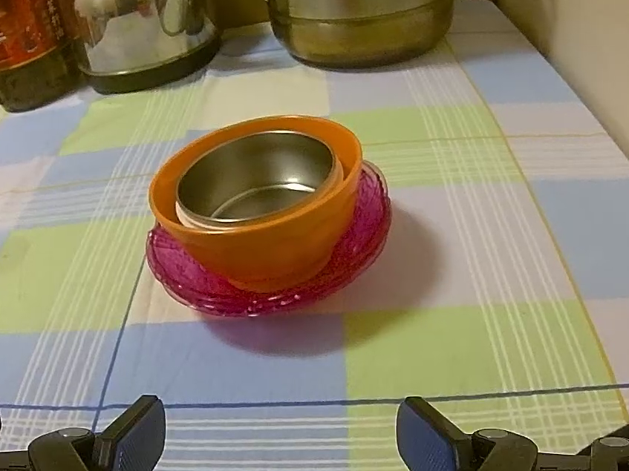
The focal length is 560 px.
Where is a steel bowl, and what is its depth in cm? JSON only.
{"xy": [259, 174], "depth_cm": 42.1}
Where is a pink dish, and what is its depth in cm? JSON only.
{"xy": [193, 285], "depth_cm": 38.0}
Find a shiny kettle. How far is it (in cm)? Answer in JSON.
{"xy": [143, 27], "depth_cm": 69.9}
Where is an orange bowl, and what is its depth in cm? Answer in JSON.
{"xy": [280, 251], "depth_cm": 33.9}
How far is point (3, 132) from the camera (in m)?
0.748
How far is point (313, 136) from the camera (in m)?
0.392
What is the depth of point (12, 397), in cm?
38.7
